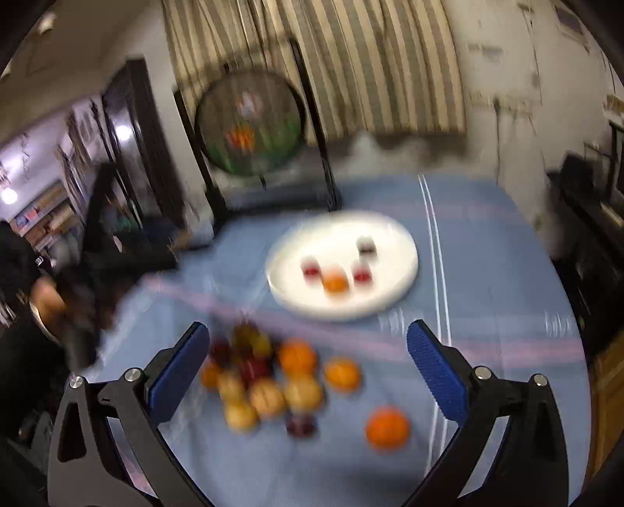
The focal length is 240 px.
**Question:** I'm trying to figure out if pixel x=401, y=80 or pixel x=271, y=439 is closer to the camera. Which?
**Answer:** pixel x=271, y=439

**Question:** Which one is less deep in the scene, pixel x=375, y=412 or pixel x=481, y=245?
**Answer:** pixel x=375, y=412

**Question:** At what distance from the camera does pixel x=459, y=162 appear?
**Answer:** 91.5 cm

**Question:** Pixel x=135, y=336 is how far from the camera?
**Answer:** 39.2 cm

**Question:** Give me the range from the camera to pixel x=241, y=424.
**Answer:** 21.1 cm

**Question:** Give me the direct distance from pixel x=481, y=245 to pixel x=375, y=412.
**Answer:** 32.9 cm

